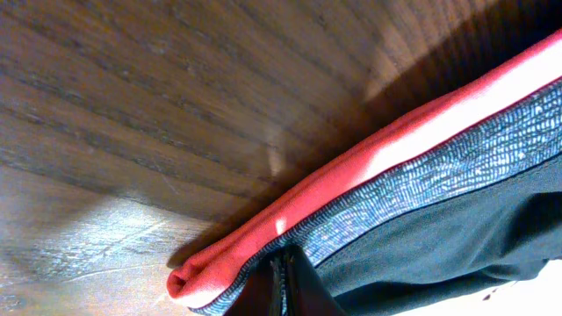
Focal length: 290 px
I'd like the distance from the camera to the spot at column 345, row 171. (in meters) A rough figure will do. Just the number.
0.08
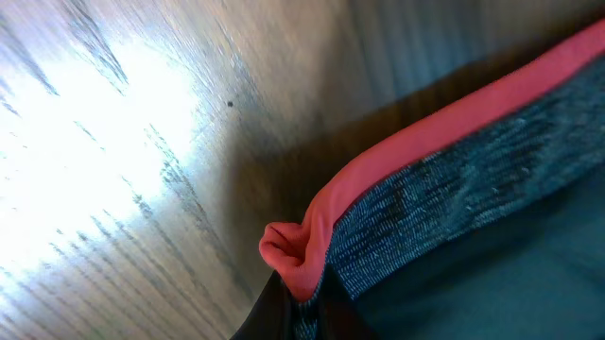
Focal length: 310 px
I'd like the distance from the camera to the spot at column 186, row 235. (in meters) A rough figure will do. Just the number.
0.11
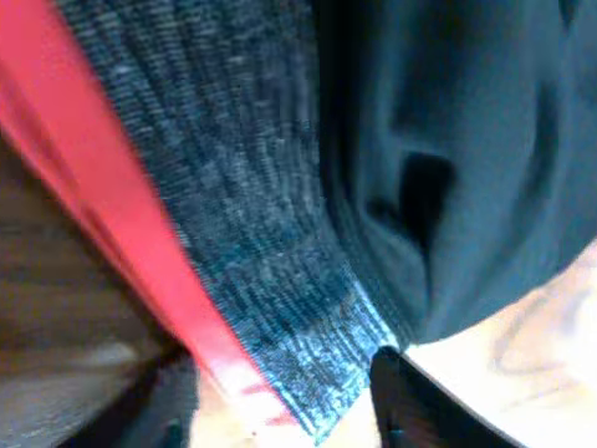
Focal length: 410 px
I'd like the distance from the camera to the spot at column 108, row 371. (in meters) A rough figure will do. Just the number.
0.08
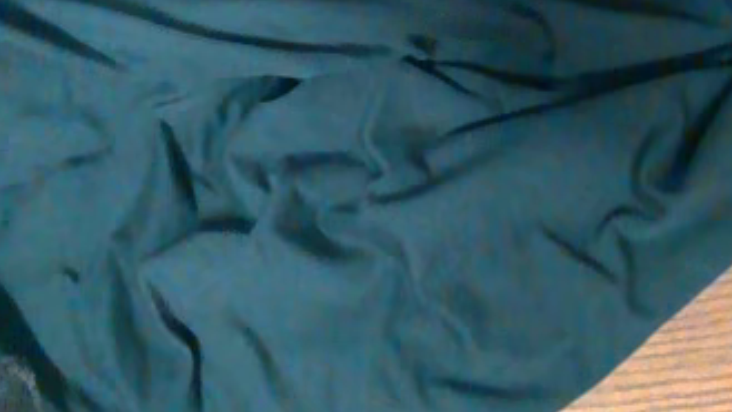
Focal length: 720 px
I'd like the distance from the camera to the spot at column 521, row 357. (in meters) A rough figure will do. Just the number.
0.31
